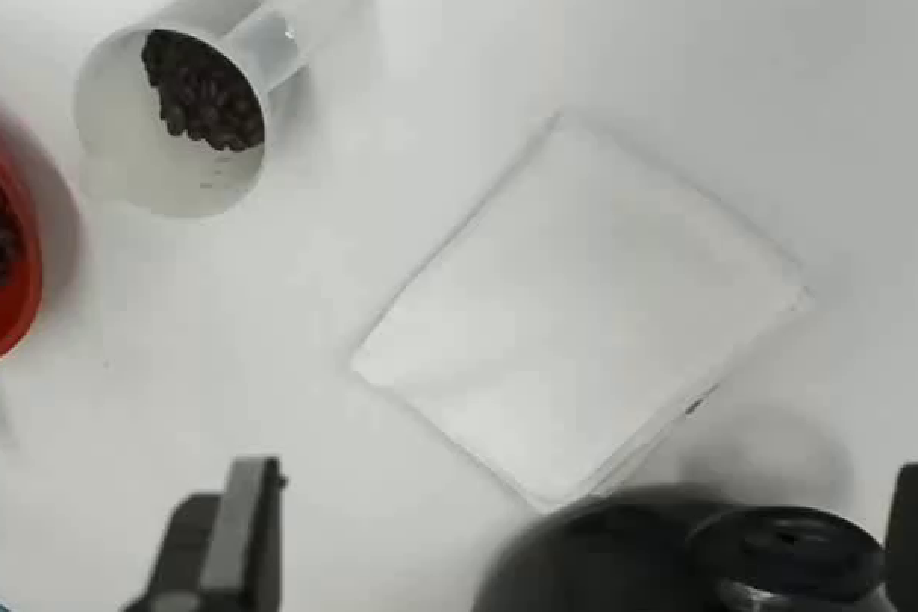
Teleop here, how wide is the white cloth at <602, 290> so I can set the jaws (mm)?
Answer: 179 mm.
